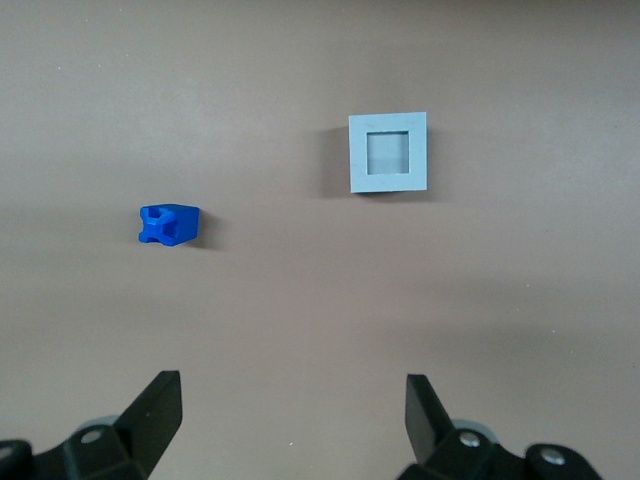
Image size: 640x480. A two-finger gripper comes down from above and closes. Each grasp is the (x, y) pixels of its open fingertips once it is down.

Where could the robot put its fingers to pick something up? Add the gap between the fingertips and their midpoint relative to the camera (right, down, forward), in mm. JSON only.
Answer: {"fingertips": [[159, 193], [175, 255]], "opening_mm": 82, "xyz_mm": [-202, -20, 496]}

